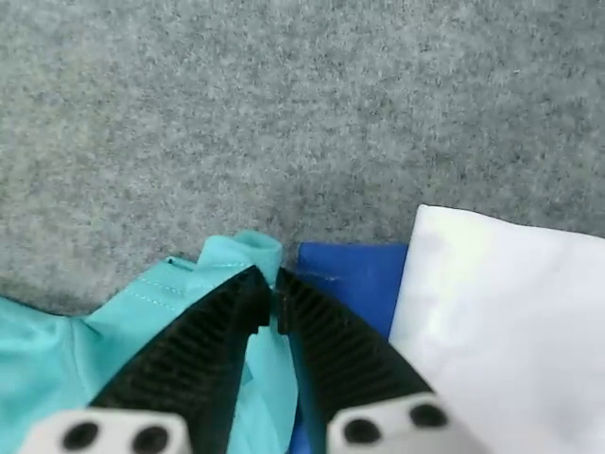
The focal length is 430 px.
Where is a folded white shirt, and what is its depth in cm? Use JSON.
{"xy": [501, 323], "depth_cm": 15.3}
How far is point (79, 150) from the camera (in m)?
0.17
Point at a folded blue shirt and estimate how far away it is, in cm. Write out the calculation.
Position in the image: (350, 278)
Opposite edges: (296, 271), (398, 292)
Span in the image = sqrt((398 - 296)^2 + (292 - 271)^2) = 104 px
Actual span: about 4.0 cm
Depth = focal length * actual span / span in the image = 430 * 4.0 / 104 = 16.5 cm
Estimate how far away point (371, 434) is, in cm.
7.7
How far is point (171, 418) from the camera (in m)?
0.08
